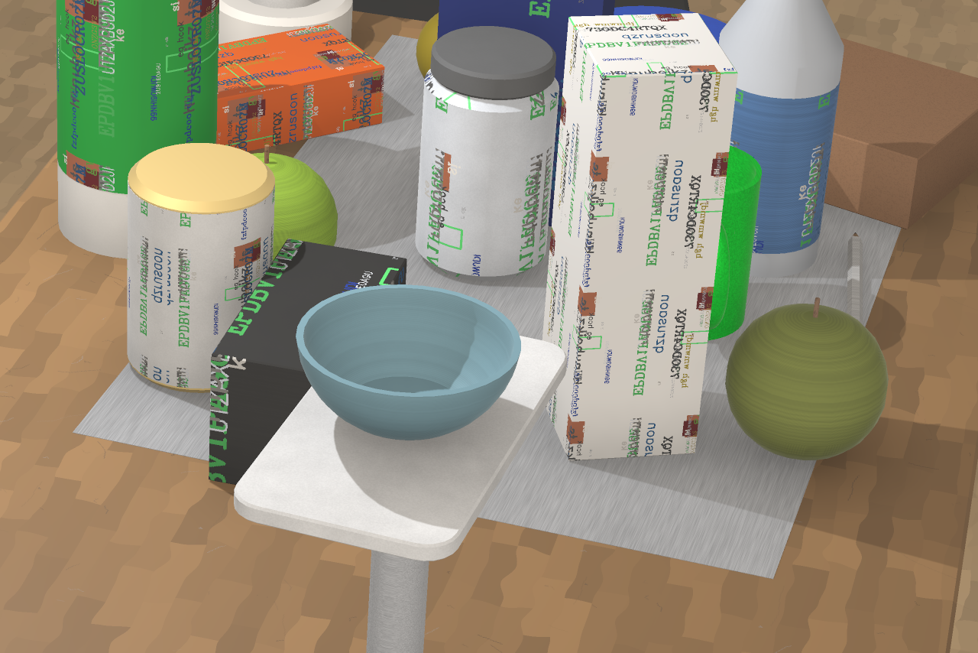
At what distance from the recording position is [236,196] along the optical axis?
147.9cm

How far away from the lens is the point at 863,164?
1734mm

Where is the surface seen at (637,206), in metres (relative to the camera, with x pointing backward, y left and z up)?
(-1.425, -0.071, 0.057)

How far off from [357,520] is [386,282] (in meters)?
0.346

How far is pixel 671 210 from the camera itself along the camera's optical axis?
1430 mm

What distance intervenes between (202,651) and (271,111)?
0.513 meters

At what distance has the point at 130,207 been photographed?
149.6cm

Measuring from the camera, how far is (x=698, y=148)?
1416 millimetres

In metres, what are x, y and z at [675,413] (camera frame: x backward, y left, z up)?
(-1.489, -0.093, -0.043)

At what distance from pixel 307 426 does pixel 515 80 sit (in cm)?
41.8

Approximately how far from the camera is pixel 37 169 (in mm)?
3656

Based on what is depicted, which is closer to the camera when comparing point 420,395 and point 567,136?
point 420,395

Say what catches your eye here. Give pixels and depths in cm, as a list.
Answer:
- jar [487, 153]: 160.4 cm
- can [192, 255]: 148.2 cm

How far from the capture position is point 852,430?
147.4 cm

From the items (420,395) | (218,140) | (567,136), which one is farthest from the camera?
(218,140)

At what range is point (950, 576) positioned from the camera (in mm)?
1422

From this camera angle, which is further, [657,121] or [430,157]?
[430,157]

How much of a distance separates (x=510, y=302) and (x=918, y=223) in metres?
0.270
